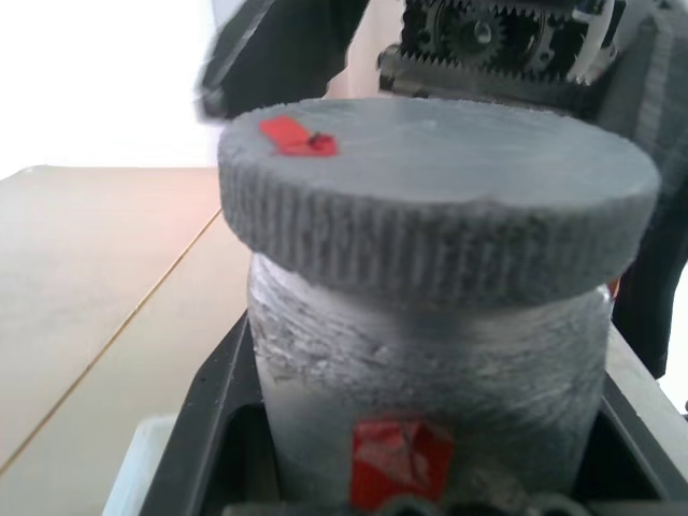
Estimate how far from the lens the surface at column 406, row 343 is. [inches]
2.2 inches

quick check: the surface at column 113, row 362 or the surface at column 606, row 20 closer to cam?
The surface at column 606, row 20

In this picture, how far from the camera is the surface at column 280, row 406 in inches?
2.4 inches

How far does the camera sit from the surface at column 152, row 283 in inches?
15.8 inches

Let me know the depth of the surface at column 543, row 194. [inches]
2.0 inches

